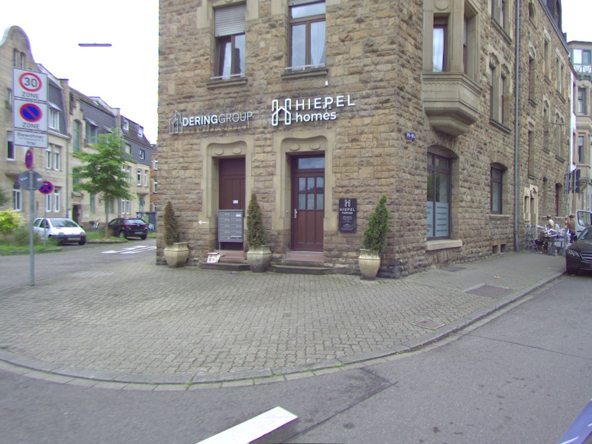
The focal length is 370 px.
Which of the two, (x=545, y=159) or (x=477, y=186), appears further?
(x=545, y=159)

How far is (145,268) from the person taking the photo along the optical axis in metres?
10.4

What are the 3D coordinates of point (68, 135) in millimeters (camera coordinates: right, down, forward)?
(-21279, -7732, 35003)

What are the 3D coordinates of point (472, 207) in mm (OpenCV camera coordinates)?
(5885, -454, 12034)

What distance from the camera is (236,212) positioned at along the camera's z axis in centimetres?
1039

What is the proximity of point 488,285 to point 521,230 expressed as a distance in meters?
9.17

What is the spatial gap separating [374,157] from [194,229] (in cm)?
539

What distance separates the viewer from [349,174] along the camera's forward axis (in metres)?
9.04

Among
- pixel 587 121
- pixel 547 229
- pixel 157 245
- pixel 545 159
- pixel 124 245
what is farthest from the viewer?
pixel 587 121

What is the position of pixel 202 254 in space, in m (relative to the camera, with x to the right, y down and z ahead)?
(-2.65, 0.87, 10.53)

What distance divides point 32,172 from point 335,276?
30.9 meters

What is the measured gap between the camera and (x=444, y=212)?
11214 millimetres

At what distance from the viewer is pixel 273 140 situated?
974cm

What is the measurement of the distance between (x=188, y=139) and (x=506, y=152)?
12197 millimetres

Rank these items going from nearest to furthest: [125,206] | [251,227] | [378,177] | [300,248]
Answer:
[378,177]
[251,227]
[300,248]
[125,206]

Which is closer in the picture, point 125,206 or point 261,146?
point 261,146

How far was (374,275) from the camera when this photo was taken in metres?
8.38

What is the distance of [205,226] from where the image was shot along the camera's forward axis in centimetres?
1049

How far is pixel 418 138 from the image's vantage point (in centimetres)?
934

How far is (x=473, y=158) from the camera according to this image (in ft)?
39.4

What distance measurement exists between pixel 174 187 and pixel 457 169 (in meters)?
8.65

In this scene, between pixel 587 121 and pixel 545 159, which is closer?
pixel 545 159

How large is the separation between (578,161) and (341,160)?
26723 millimetres
